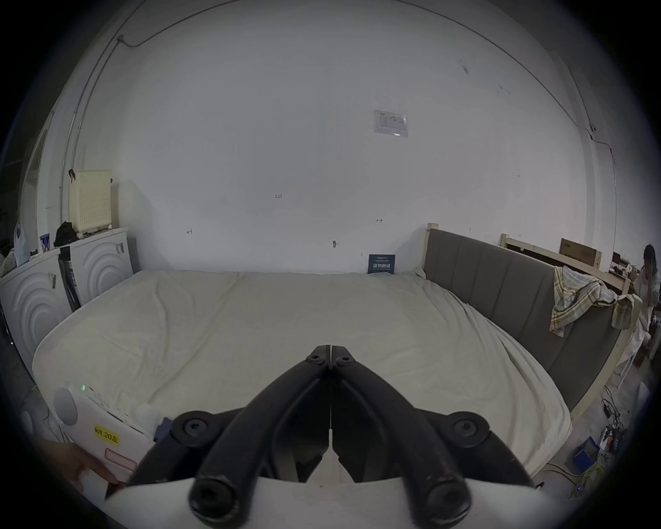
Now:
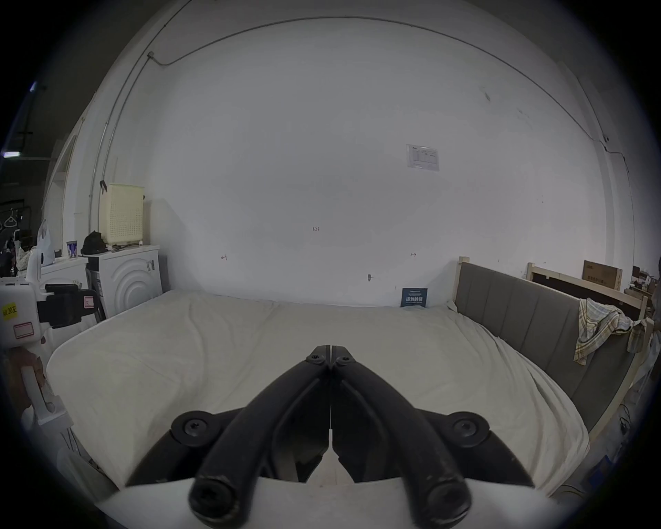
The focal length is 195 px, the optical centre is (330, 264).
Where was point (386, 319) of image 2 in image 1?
[351, 285]
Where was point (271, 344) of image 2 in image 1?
[231, 313]
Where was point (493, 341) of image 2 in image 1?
[462, 307]
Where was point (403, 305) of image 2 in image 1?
[370, 271]
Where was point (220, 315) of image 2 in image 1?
[186, 290]
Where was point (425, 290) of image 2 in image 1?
[392, 257]
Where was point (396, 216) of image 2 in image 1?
[361, 181]
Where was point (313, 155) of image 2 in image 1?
[276, 123]
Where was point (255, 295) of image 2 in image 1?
[221, 268]
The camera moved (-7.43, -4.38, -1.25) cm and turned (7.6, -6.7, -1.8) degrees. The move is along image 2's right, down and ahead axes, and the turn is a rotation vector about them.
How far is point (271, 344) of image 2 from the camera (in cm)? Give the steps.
Same point in image 1: (231, 313)
Lens distortion: too large to triangulate
Depth by eye ≈ 69.6 cm
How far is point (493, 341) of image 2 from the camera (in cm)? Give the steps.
Same point in image 1: (462, 307)
Lens distortion: too large to triangulate
Depth by eye ≈ 59.9 cm
